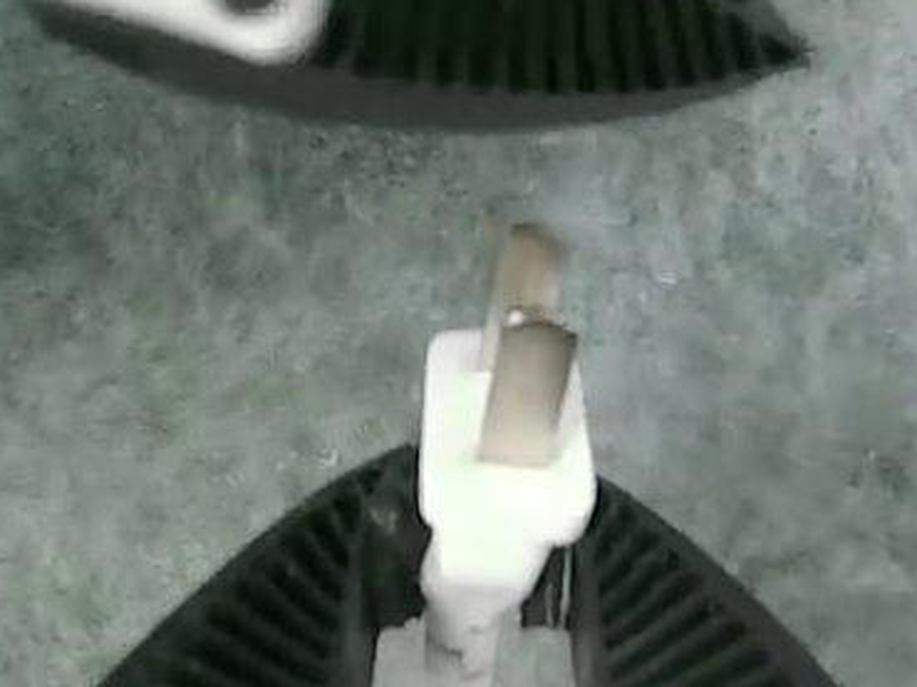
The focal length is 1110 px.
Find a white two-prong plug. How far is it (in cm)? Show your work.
Location: (504, 437)
Edge pixels: (419, 473), (592, 468)
Apparent span = √((592 − 419)² + (473 − 468)²) = 173 px
Real span ≈ 1.8 cm
Distance from the camera = focal length × real span / apparent span = 1110 × 1.8 / 173 = 11.5 cm
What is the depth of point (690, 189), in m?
0.23
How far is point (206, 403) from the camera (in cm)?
21.7
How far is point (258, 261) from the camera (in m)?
0.22
